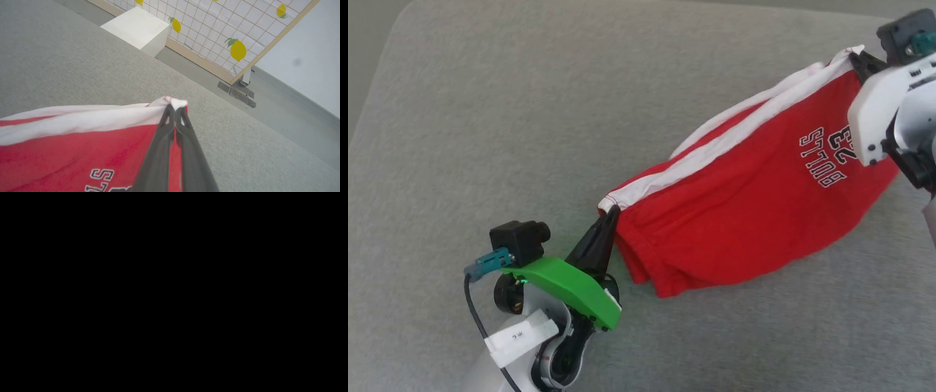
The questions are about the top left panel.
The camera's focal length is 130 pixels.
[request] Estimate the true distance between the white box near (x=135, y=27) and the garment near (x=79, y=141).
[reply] ~626 mm
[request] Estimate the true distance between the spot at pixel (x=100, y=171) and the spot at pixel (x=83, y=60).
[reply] ~181 mm
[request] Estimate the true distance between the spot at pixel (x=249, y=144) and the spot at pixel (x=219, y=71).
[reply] ~601 mm
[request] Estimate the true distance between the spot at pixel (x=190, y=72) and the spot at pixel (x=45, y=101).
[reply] ~685 mm
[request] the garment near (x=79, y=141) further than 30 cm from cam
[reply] no
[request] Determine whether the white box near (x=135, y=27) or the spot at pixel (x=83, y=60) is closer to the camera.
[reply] the spot at pixel (x=83, y=60)
